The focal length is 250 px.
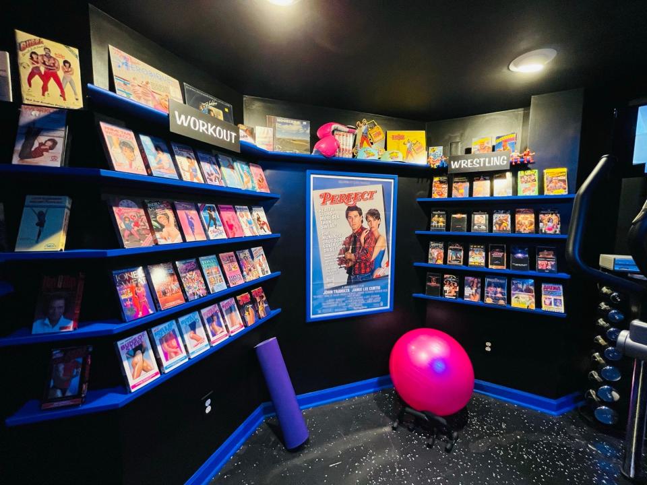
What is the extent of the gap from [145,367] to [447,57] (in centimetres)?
285

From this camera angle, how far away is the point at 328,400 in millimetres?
2719

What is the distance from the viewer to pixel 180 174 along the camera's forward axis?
1.59 m

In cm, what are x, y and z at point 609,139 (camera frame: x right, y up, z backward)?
(275, 99, -244)

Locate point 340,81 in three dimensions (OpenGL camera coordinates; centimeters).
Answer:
(14, 141, -222)

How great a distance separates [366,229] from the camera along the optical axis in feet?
8.95

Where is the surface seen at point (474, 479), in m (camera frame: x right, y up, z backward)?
(1.10, -1.73, -1.85)

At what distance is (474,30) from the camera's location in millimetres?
1612

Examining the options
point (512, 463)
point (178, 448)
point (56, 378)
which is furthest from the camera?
point (512, 463)

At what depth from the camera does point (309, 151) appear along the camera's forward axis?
2588mm

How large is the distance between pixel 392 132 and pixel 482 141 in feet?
3.15

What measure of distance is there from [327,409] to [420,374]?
1078 millimetres

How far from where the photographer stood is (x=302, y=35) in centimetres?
167

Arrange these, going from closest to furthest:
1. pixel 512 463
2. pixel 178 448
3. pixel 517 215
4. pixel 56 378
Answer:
pixel 56 378
pixel 178 448
pixel 512 463
pixel 517 215

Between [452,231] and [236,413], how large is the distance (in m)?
2.79

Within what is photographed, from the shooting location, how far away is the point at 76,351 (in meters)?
1.26

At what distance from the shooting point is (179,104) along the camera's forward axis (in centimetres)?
146

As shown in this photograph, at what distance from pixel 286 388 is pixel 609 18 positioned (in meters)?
3.37

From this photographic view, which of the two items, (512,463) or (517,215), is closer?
(512,463)

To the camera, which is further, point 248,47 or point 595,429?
point 595,429

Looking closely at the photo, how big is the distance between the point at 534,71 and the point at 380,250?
6.50 feet

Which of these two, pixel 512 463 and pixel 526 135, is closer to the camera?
pixel 512 463

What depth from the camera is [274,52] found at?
72.7 inches
